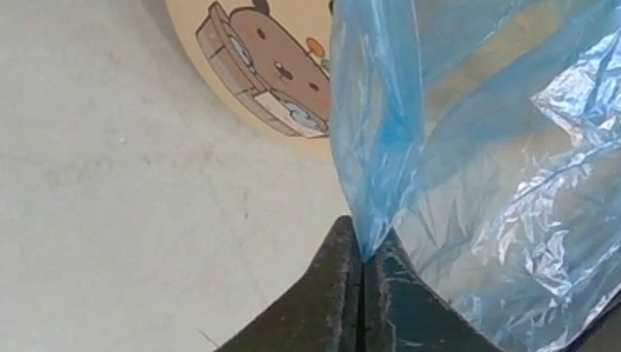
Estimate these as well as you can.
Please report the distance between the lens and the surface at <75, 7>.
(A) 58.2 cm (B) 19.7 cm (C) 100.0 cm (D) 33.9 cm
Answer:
(D)
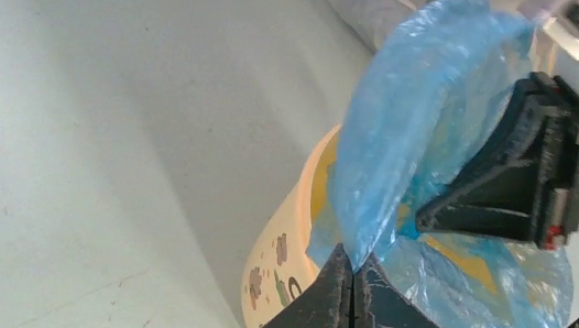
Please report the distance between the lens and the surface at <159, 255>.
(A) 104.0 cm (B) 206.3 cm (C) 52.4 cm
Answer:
(C)
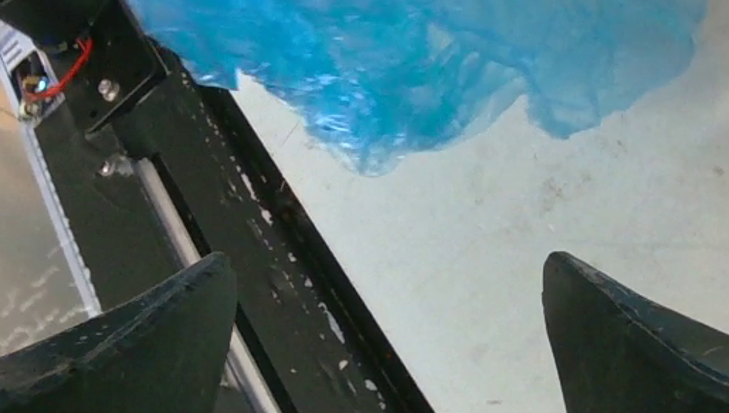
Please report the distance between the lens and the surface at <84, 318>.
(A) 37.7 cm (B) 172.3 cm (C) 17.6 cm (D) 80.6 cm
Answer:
(A)
